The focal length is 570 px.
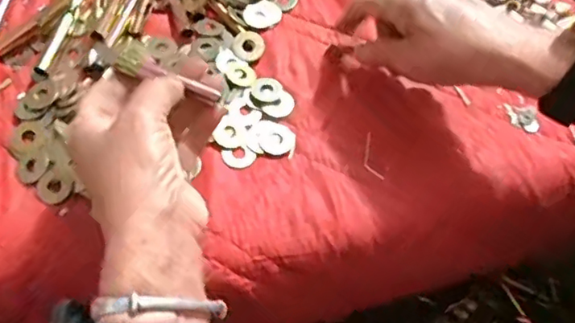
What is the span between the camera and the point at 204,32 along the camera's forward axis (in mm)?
468

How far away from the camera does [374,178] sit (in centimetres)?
41.1

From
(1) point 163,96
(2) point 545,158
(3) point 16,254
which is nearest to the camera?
(1) point 163,96

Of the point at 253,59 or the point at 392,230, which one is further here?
the point at 253,59

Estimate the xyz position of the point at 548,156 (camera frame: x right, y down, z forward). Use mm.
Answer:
(196, -4, 431)

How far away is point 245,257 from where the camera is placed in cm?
38.3

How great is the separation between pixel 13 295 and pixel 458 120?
0.34 m

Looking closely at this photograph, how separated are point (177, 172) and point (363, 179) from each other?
0.15 m

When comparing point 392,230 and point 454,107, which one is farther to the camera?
point 454,107

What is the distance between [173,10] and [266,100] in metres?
0.12

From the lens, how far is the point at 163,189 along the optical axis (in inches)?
11.42

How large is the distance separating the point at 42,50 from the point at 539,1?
1.371 feet

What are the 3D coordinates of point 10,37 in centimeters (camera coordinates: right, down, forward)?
(-22.0, -9.9, 45.6)

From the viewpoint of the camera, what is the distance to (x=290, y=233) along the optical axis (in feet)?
1.27

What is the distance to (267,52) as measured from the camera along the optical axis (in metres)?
0.46

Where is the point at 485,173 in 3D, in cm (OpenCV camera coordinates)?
(14.6, 0.9, 42.3)

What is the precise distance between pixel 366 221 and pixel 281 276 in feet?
0.23

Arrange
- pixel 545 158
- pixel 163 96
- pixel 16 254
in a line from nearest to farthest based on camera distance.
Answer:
1. pixel 163 96
2. pixel 16 254
3. pixel 545 158

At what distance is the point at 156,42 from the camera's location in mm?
455

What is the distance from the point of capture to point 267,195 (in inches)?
15.76

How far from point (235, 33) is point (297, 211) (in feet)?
0.54

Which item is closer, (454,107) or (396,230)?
(396,230)

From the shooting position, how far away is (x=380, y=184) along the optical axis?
0.41 metres
